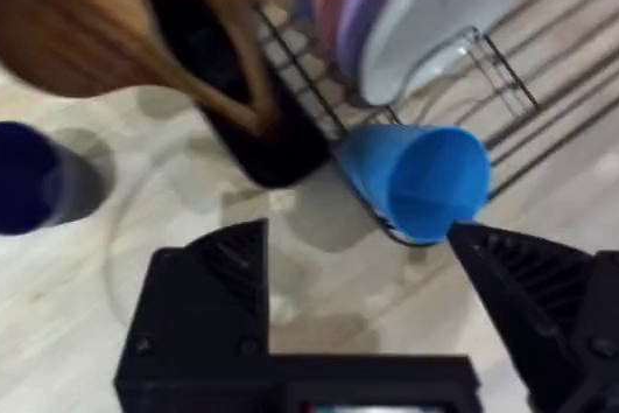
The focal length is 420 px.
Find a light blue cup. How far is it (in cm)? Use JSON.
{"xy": [415, 167], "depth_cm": 34.5}
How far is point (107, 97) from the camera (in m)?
0.380
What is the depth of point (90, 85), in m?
0.201
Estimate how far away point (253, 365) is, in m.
0.104
